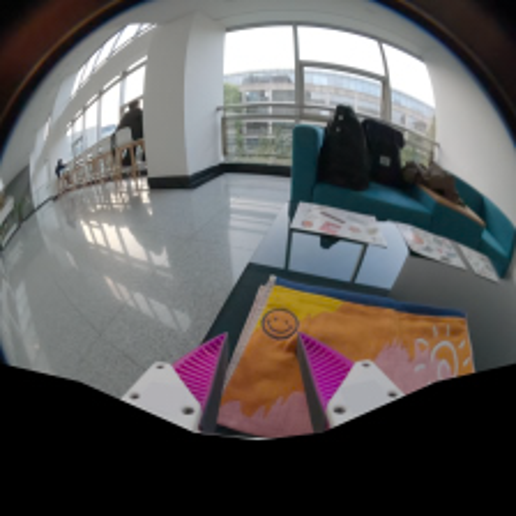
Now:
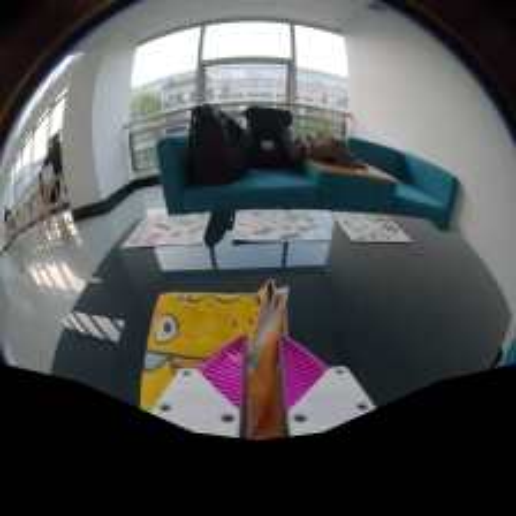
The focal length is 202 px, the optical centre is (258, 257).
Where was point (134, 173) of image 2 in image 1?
[224, 157]
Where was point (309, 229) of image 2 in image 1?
[452, 256]
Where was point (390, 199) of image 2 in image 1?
[478, 239]
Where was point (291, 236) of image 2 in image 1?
[445, 259]
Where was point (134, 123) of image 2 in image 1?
[227, 107]
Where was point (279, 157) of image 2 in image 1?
[393, 176]
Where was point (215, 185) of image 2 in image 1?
[347, 188]
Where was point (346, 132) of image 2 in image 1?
[433, 161]
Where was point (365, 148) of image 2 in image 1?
[456, 184]
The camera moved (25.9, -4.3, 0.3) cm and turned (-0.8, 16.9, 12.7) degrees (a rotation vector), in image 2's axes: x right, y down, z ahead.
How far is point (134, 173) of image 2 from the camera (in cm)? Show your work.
Match in image 1: (224, 157)
Lens distortion: too large to triangulate
Depth ≈ 246.6 cm
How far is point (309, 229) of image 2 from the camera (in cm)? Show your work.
Match in image 1: (452, 256)
Lens distortion: too large to triangulate
Depth ≈ 45.5 cm
